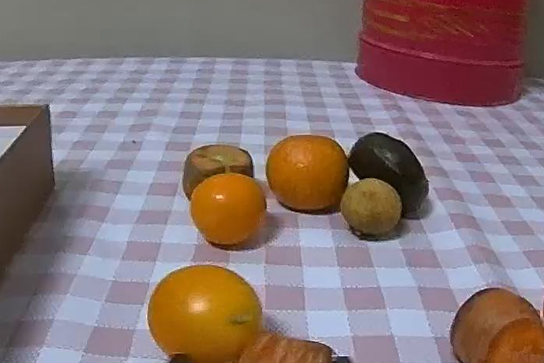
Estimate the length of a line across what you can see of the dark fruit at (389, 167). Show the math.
True span ~ 4.1 cm
Opposite edges: (357, 140), (425, 198)
Span in the image = sqrt((425 - 357)**2 + (198 - 140)**2) = 89 px
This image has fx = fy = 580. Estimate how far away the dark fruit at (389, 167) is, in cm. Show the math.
Distance from the camera = focal length * true span / span in the image = 580 * 4.1 / 89 = 26.7 cm
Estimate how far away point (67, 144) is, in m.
0.338
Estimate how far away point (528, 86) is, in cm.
51.1
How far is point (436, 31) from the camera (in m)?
0.418
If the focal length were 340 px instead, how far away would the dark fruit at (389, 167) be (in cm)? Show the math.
Distance from the camera = focal length * true span / span in the image = 340 * 4.1 / 89 = 15.7 cm
